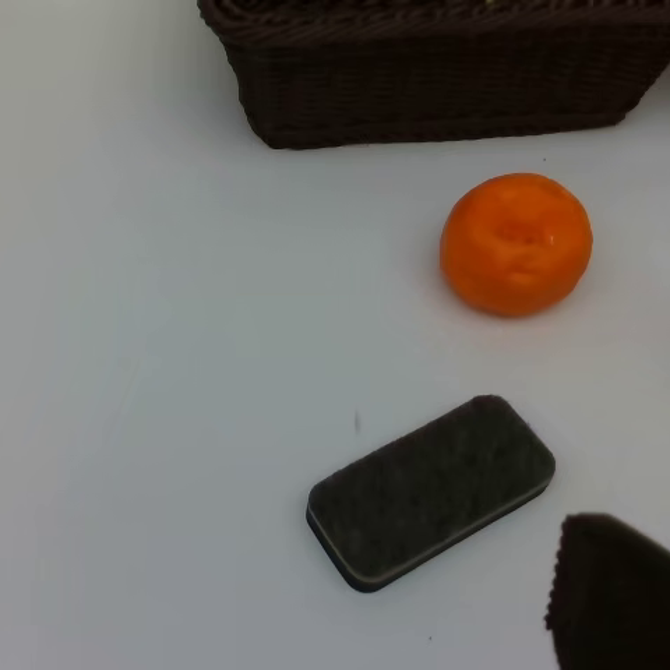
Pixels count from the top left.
Aligning the TCP with the dark basket at <432, 84> requires a shift to the right.
From the wrist cam's viewpoint, getting the tool on the dark basket at <432, 84> means going up.
Between the orange at <515, 244> and the eraser at <432, 489>, the closer to the fingers is the eraser.
